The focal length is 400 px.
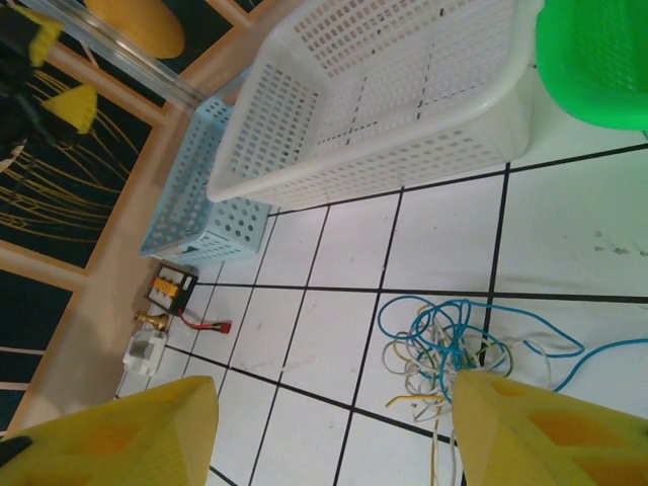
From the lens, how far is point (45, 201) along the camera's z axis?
2.212 ft

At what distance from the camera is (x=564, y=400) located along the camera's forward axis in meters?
0.07

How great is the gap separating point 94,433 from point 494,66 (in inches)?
15.64

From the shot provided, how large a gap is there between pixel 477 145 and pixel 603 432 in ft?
0.79

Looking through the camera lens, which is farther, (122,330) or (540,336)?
(122,330)

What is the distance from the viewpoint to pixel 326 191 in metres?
0.40

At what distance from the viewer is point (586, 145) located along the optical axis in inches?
10.70

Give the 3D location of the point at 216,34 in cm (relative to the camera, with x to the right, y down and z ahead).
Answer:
(-18.3, -36.1, 67.5)

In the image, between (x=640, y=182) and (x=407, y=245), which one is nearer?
(x=640, y=182)

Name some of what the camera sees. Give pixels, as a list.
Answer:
- cables (456,344)

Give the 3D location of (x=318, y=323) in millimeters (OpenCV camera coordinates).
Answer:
(-5, 74, 389)

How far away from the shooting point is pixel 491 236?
29.5 centimetres

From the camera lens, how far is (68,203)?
0.70 m

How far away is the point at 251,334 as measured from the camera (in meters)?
0.46

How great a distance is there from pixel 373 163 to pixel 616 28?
17.7 cm

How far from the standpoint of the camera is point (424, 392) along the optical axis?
283mm

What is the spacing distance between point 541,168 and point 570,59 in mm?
103

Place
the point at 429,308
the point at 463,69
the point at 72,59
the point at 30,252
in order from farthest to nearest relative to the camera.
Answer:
the point at 72,59, the point at 30,252, the point at 463,69, the point at 429,308
